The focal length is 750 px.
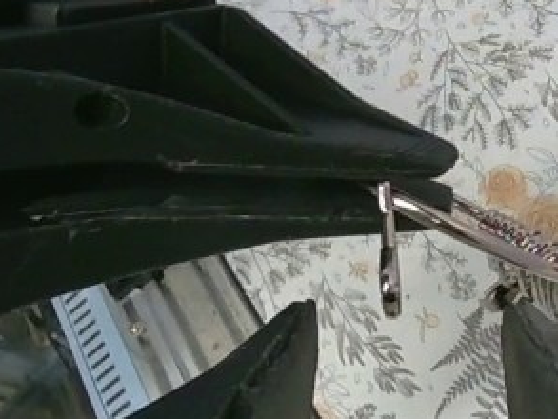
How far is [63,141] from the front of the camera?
0.157m

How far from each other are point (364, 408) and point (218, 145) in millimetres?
318

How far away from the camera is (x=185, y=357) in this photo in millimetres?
528

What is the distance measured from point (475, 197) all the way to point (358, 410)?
15.2 cm

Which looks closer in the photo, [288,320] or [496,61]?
[288,320]

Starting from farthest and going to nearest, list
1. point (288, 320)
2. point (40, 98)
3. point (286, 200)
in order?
point (286, 200), point (40, 98), point (288, 320)

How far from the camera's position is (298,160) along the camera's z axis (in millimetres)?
167

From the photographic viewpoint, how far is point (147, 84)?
19.2cm

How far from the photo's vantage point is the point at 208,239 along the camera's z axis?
0.567 ft

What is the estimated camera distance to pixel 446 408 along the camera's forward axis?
0.419 meters

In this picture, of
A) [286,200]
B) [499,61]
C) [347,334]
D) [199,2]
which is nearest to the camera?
[286,200]

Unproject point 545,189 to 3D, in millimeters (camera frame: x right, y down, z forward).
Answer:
(165, -13, 445)

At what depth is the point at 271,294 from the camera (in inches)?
20.28

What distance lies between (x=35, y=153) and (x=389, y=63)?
427 millimetres

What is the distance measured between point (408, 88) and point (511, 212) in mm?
131

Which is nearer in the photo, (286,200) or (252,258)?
(286,200)

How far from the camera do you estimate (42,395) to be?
595 mm

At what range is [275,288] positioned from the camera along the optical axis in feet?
1.691

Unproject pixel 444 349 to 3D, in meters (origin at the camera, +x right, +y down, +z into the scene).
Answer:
(0.098, 0.084, 0.434)

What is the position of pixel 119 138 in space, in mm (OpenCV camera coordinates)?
(-32, -14, 160)

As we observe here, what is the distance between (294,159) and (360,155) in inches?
0.59

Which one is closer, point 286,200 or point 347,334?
point 286,200

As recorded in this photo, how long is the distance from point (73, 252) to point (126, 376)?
1.301ft
